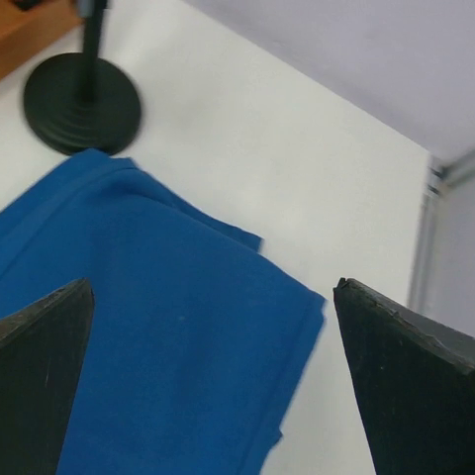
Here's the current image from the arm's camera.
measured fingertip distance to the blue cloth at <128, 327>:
0.183 meters.
